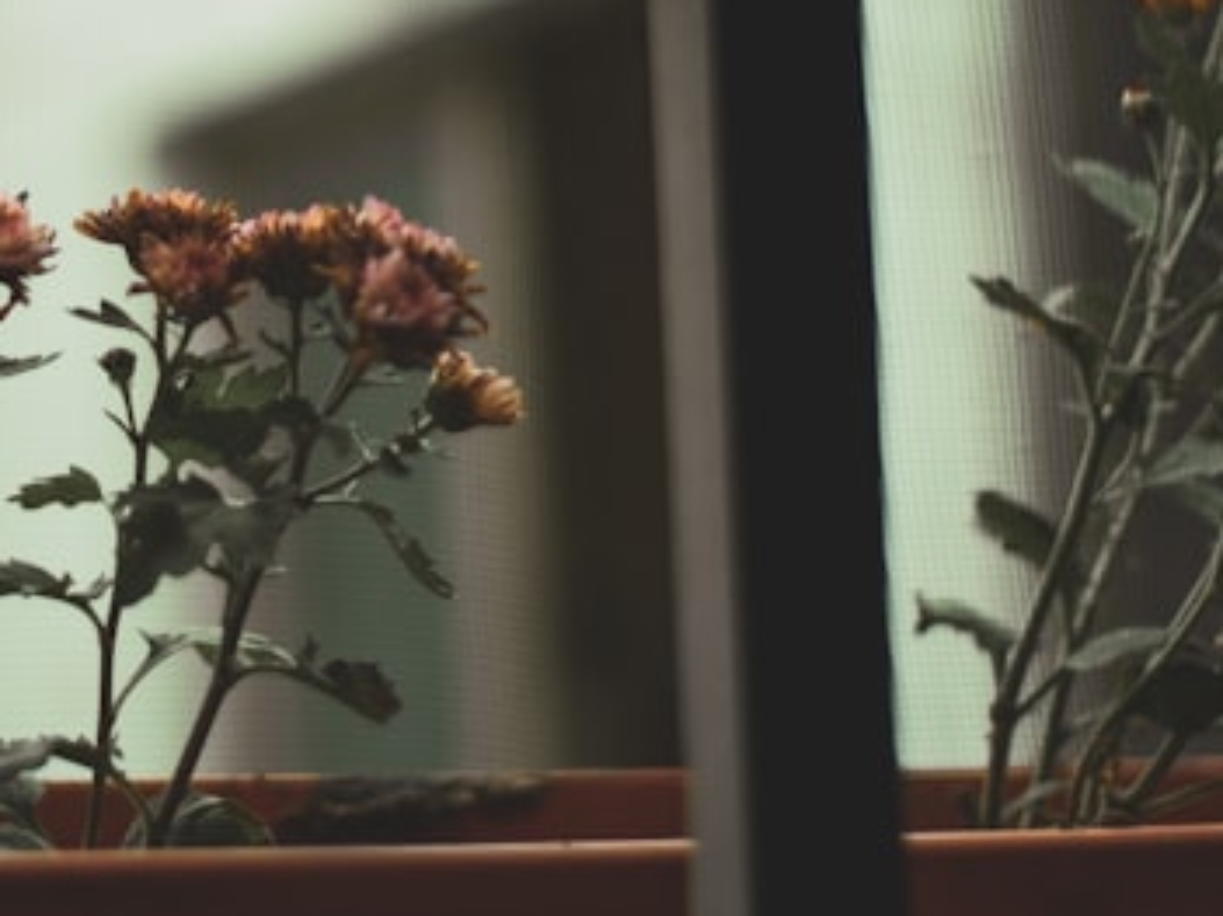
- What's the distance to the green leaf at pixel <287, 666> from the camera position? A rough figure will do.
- 88 cm
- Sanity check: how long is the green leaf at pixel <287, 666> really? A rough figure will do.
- 5 cm
